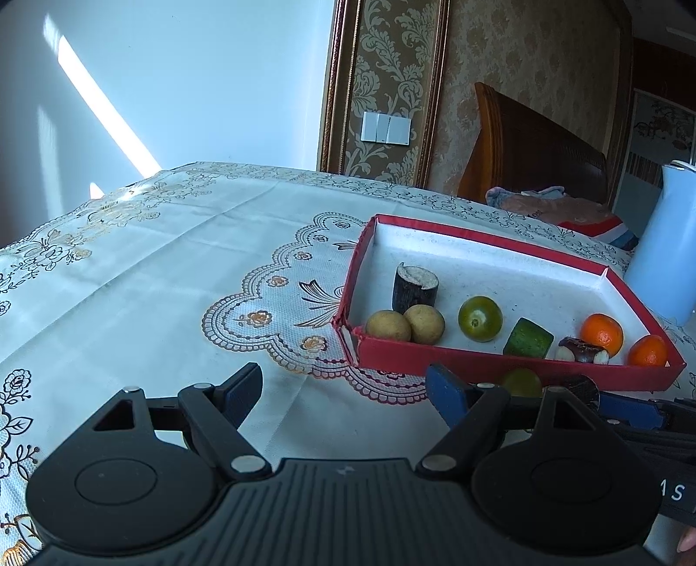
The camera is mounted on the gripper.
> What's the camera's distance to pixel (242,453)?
2.5 inches
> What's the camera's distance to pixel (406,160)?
39.0 inches
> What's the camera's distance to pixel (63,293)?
8.4 inches
